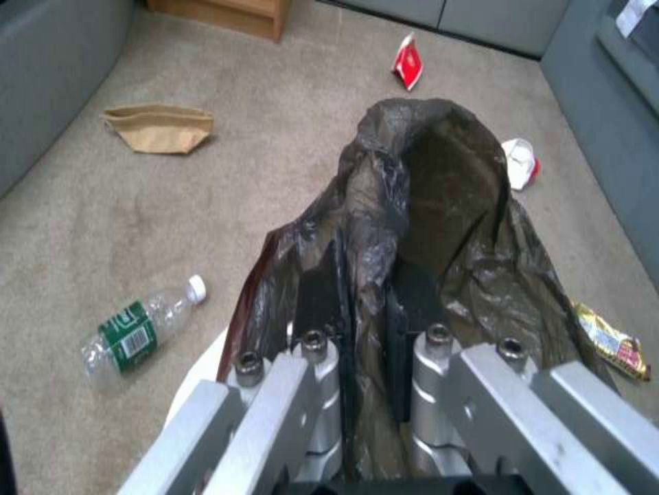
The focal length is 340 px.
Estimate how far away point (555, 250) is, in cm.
78.3
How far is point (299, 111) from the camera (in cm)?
89.2
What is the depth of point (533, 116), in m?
1.099
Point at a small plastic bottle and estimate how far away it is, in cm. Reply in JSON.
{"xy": [152, 320], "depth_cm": 49.0}
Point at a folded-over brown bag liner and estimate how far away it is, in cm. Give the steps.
Location: (154, 128)
Edge pixels: (112, 127), (212, 130)
Span in the image = sqrt((212 - 112)^2 + (130 - 127)^2) = 100 px
Actual span ≈ 20.5 cm
Distance from the camera = focal length * actual span / span in the image = 340 * 20.5 / 100 = 69.7 cm
